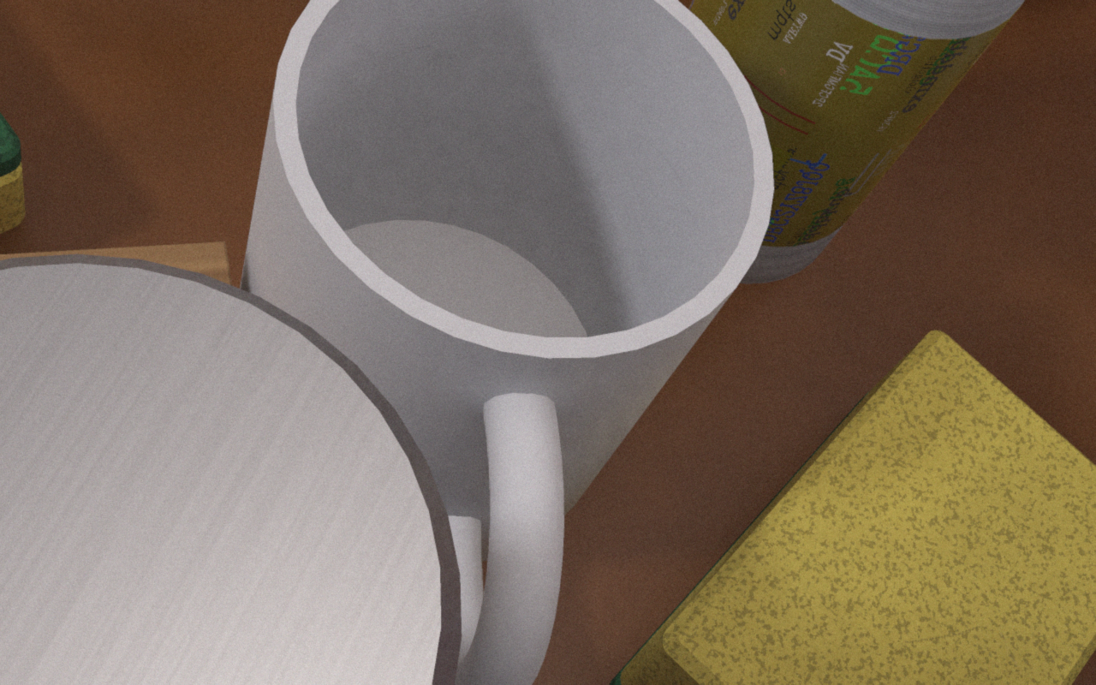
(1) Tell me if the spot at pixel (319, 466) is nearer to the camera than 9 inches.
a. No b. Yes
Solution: b.
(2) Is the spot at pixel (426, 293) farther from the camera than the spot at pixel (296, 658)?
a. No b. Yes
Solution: b.
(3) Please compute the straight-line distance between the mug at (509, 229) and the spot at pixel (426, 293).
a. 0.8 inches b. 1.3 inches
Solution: a.
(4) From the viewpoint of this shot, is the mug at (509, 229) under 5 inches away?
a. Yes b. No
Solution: b.
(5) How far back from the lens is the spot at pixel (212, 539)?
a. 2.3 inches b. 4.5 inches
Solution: b.
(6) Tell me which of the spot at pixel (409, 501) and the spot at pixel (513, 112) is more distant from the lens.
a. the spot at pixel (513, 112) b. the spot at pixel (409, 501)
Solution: a.
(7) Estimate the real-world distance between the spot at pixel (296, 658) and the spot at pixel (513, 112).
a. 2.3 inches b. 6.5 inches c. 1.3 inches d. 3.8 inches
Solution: b.
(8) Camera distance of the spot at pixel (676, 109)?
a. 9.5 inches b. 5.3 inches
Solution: a.
